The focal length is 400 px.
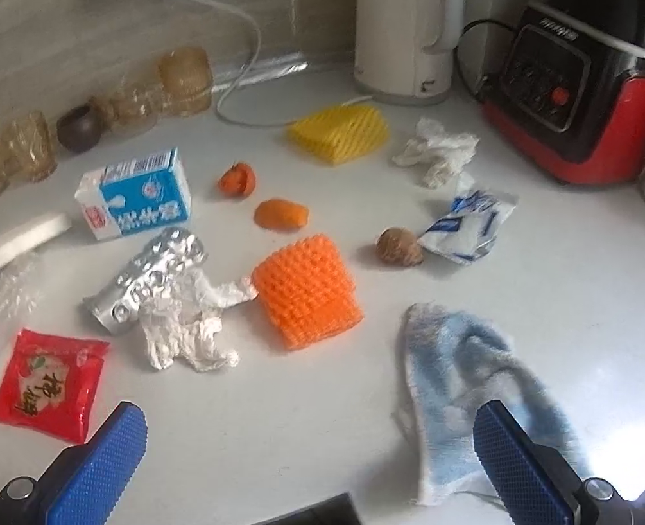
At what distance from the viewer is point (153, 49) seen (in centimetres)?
49.1

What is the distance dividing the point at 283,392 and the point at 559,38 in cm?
45.5

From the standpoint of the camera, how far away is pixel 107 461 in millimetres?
83

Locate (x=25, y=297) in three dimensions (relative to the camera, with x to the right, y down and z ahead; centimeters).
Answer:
(-28.8, 2.8, 30.6)

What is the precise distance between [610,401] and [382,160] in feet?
1.10

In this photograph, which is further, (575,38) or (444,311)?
(575,38)

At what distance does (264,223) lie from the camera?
1.211ft

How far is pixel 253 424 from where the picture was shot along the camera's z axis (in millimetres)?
247

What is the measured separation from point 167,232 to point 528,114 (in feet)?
1.38

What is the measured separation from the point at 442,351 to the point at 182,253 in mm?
234

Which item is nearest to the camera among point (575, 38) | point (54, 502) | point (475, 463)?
point (54, 502)

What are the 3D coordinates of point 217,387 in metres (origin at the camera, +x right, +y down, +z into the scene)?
(-0.075, 0.089, 0.265)

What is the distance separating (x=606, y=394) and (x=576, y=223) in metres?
0.20

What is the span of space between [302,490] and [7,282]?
334mm

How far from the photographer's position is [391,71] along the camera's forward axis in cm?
48.8

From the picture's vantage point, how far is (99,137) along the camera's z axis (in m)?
0.51

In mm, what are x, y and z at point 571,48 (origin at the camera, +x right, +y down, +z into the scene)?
(269, -237, 321)

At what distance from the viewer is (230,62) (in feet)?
1.83

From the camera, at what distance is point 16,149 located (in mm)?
421

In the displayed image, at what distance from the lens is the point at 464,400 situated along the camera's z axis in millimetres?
240

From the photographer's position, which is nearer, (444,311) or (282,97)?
(444,311)

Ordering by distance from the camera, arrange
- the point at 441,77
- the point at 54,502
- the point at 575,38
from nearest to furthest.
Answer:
the point at 54,502 < the point at 575,38 < the point at 441,77

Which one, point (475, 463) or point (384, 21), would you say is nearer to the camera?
point (475, 463)
